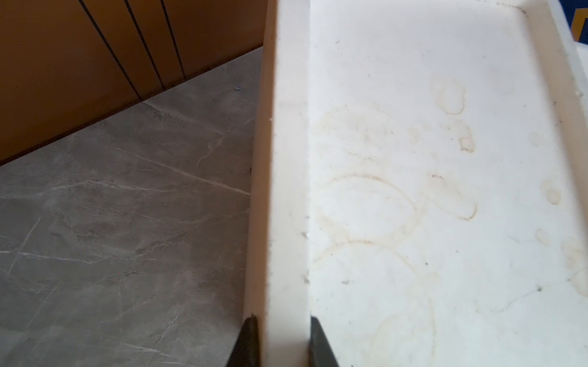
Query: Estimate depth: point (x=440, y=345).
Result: about 0.114 m
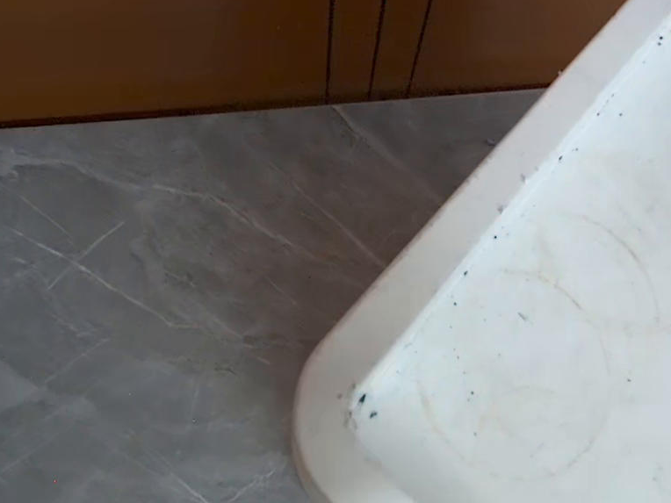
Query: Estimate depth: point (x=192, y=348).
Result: about 0.437 m
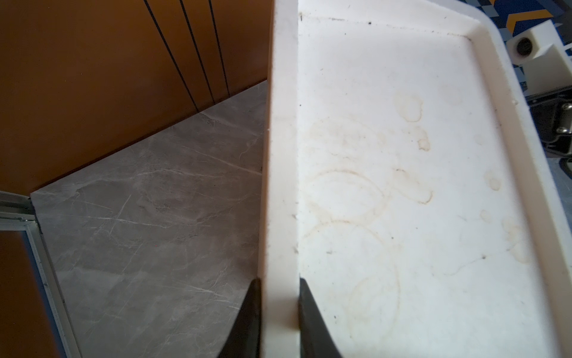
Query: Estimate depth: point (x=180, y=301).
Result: about 0.314 m
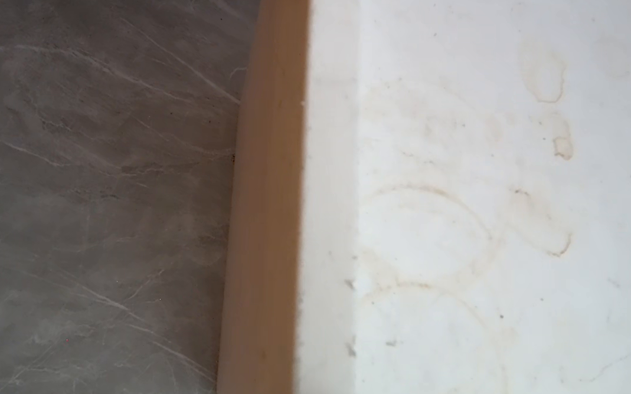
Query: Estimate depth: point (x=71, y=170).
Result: about 0.333 m
